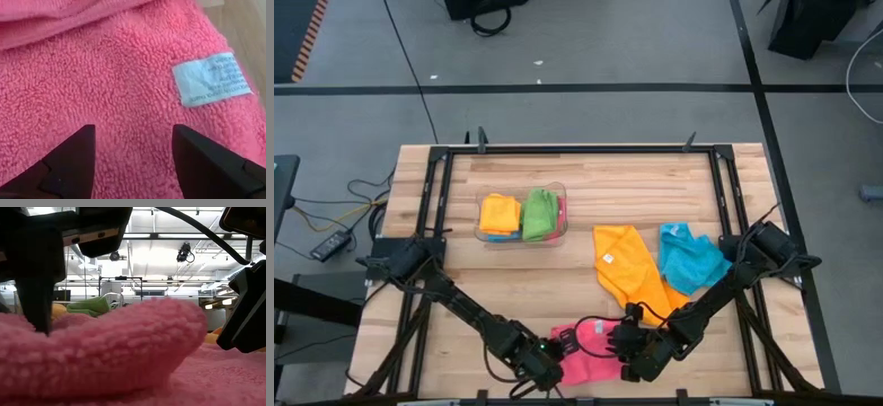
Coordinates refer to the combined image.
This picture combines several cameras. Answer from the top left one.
### Please report the distance between the lens and the white label @ column 211, row 77.
116 millimetres

### i wonder if the white label @ column 211, row 77 is wider than 30 millimetres
Return a boolean.
false

### how long is the white label @ column 211, row 77
28 millimetres

